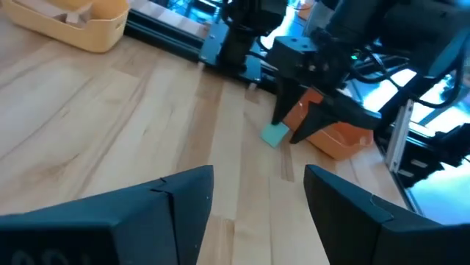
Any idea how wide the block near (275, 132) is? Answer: 34 mm
